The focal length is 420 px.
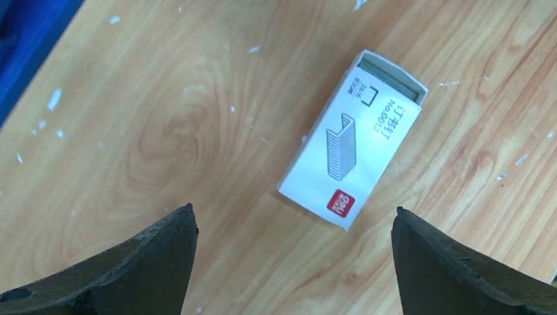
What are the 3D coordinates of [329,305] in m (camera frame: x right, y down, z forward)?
(0.021, 0.061, 0.171)

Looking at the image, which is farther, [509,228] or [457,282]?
[509,228]

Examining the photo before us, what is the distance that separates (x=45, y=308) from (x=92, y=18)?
0.131m

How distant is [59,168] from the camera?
166 millimetres

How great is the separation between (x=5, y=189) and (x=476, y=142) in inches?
7.42

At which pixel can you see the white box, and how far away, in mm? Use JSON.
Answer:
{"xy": [353, 140], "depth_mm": 152}

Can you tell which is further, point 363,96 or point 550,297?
point 363,96

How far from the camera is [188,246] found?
0.448ft

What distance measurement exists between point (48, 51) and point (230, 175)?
0.273 ft

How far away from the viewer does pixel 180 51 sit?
6.54 inches

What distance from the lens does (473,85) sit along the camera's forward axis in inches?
6.69

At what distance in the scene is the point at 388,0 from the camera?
168mm

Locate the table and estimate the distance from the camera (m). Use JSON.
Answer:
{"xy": [481, 203], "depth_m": 0.171}

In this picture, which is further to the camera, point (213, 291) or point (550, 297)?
point (213, 291)

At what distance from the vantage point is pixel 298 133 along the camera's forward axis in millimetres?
168

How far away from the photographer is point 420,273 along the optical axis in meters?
0.114

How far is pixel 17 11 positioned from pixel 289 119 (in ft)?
0.344

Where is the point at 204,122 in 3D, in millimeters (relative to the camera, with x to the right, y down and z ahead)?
(-29, -13, 167)

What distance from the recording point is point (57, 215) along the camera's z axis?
16.6cm
